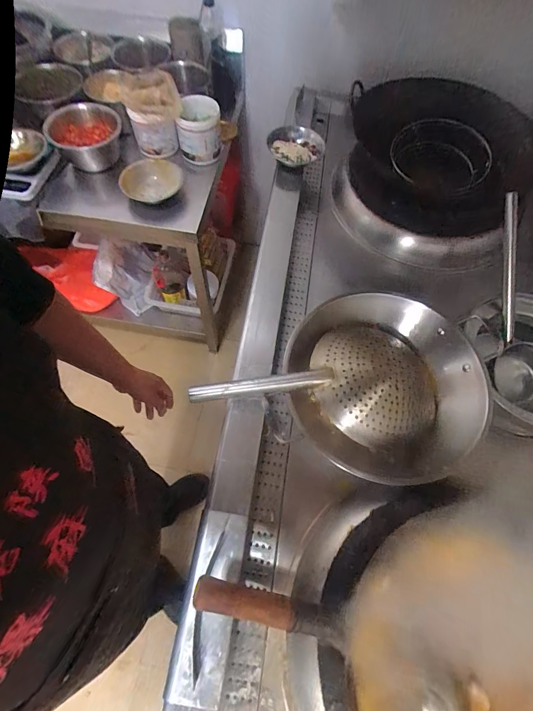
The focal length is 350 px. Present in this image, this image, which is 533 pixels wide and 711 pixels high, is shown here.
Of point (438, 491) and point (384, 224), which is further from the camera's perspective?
point (384, 224)

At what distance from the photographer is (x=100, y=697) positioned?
1136mm

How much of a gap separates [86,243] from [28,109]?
21.97 inches

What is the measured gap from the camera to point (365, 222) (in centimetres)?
97.3

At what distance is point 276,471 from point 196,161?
886mm

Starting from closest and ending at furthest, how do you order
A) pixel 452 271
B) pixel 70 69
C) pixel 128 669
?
1. pixel 452 271
2. pixel 70 69
3. pixel 128 669

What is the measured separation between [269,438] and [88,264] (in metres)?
1.234

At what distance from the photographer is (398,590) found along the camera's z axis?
0.519m

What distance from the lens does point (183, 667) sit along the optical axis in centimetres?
51.4

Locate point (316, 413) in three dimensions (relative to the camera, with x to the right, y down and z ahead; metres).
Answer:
(0.101, 0.117, 0.721)

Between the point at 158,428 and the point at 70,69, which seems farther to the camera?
the point at 158,428

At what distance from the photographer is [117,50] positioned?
1158 mm

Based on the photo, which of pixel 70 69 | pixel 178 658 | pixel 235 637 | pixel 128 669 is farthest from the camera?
pixel 128 669

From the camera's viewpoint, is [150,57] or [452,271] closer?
[452,271]

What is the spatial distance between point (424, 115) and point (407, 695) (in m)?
1.177

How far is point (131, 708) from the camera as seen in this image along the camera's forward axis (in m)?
1.114

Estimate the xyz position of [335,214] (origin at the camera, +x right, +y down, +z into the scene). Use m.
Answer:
(0.196, -0.401, 1.012)

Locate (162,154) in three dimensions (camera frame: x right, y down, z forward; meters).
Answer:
(-0.305, -0.588, 1.042)

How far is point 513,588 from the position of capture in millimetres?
488

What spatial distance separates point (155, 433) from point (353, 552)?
110.0 cm

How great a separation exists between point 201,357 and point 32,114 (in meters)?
1.052

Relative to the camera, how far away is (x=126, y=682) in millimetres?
1134

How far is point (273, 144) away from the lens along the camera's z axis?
0.991 m
